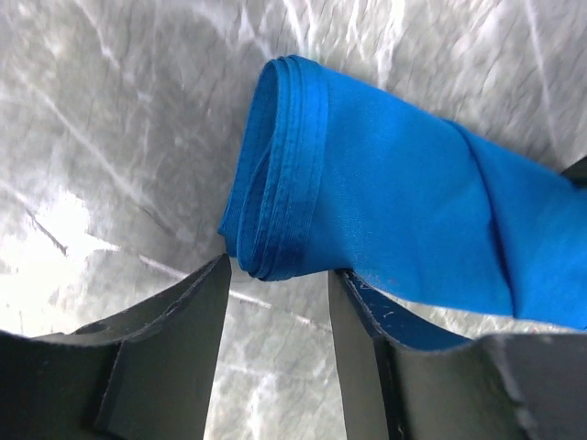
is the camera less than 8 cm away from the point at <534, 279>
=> no
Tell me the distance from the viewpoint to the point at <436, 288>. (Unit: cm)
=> 16.4 cm
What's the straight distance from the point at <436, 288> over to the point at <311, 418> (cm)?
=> 10.8 cm
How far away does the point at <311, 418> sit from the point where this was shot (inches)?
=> 8.1 in
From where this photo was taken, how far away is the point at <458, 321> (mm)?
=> 221 mm
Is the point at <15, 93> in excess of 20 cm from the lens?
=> no
